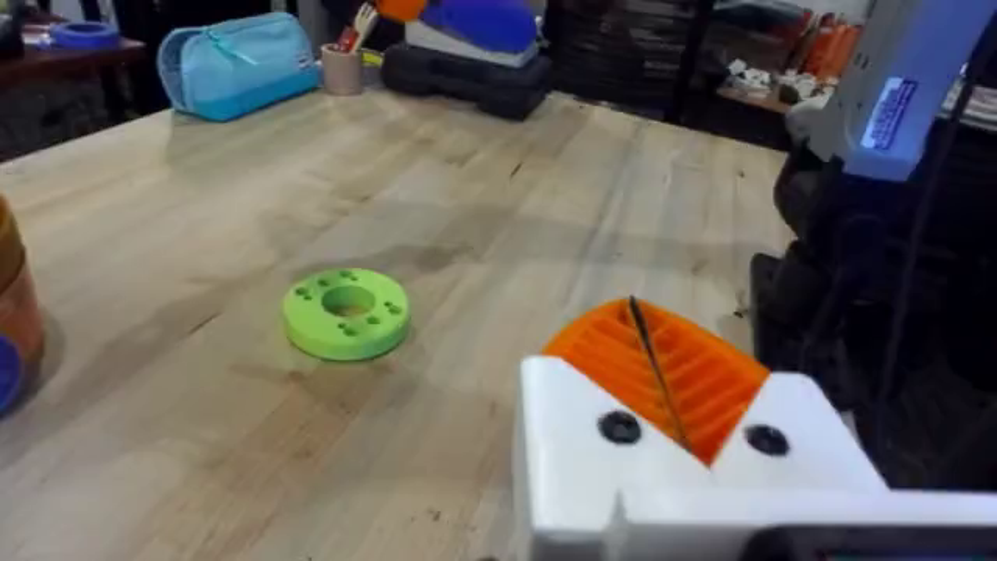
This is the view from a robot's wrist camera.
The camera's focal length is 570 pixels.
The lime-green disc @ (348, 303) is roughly 86 millimeters across.
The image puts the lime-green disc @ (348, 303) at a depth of 432 millimeters.
